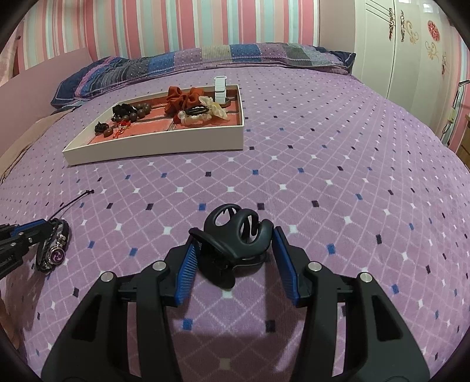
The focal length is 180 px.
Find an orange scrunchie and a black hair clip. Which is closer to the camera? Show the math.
Orange scrunchie: at (178, 101), depth ≈ 30.7 cm
Black hair clip: at (227, 248), depth ≈ 9.0 cm
Depths: 9.0 < 30.7
Closer to the camera: black hair clip
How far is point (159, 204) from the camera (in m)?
0.17
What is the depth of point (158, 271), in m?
0.07
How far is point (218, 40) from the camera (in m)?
1.20
